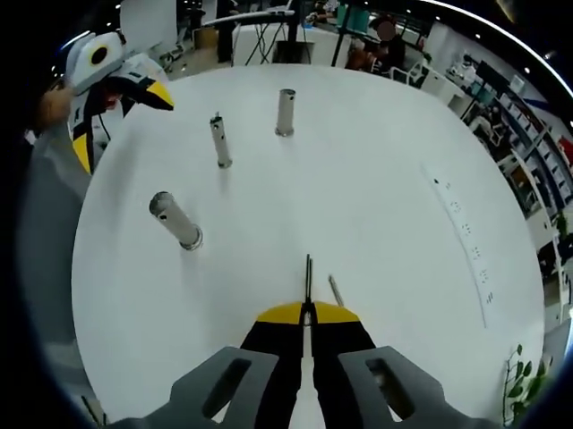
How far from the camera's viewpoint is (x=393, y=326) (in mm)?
147

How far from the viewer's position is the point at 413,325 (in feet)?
0.484

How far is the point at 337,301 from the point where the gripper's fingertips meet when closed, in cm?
4.4

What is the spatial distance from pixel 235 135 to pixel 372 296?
0.258 meters

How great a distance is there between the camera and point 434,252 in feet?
0.626

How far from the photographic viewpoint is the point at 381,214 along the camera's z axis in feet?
0.672

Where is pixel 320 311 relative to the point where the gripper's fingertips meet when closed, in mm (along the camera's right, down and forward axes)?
(8, -8, -26)

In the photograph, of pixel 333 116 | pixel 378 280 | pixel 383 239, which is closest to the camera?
pixel 378 280

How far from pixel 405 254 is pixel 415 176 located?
13.8 cm

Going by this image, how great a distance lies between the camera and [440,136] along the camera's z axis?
0.351 m

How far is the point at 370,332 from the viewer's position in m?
0.143

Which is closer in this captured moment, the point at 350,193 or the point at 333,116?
the point at 350,193

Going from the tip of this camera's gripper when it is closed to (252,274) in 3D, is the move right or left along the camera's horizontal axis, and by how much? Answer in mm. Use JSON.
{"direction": "left", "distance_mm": 44}

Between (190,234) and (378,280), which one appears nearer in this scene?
(190,234)

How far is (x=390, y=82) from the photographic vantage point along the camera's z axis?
0.487 m

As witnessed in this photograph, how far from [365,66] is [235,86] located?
2.026m

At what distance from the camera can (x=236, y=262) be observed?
160 millimetres

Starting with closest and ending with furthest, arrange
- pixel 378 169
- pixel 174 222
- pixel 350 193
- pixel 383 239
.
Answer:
1. pixel 174 222
2. pixel 383 239
3. pixel 350 193
4. pixel 378 169

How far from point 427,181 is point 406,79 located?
2.308 meters

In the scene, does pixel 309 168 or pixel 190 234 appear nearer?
pixel 190 234

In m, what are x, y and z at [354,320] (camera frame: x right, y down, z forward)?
(0.028, 0.050, 0.081)

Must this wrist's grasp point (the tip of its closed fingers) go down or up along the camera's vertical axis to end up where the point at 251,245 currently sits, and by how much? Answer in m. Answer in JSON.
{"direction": "up", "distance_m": 0.037}

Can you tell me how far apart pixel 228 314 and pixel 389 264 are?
161 millimetres

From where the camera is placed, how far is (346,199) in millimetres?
207

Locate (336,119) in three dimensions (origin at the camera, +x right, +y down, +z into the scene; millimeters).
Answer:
(64, -168, 285)

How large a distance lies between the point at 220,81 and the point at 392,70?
214.8cm

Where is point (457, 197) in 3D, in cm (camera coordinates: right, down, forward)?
(28.1, -3.6, 24.8)
